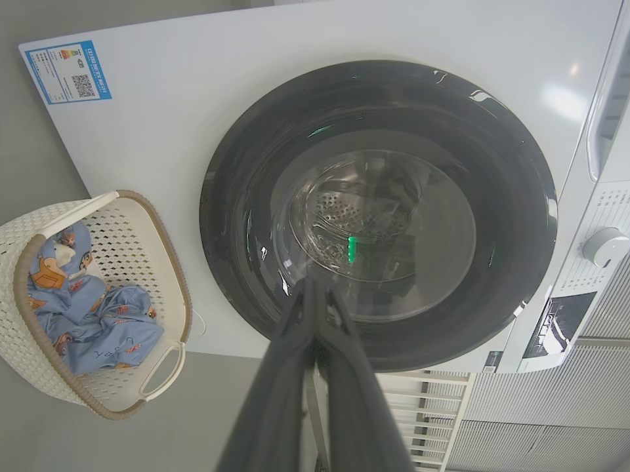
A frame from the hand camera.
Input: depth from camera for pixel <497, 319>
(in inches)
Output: 17.4
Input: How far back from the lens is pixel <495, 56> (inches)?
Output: 11.8
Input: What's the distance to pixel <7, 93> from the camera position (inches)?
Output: 15.6
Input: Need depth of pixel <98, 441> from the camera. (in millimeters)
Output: 533
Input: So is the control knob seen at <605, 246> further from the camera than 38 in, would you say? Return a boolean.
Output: False
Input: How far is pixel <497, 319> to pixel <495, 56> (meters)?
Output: 0.334
